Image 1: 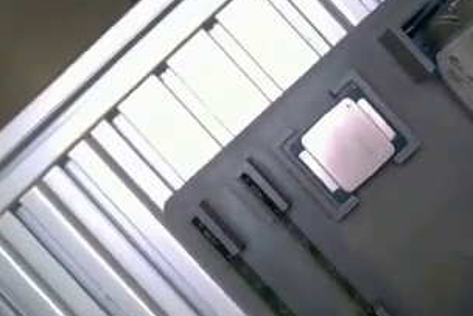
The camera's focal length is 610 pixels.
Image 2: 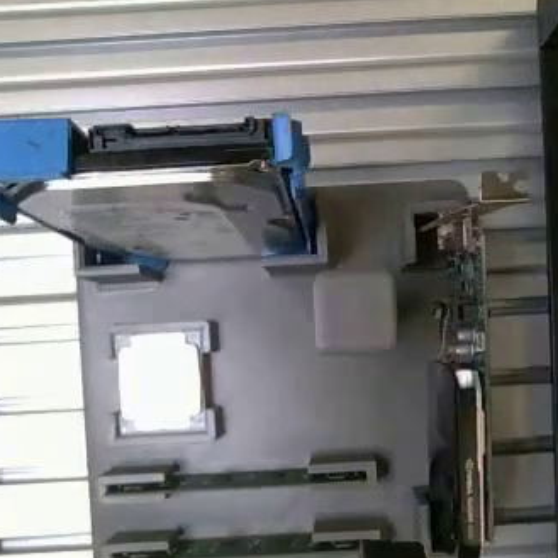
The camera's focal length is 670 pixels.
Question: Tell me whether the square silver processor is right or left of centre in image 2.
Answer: left

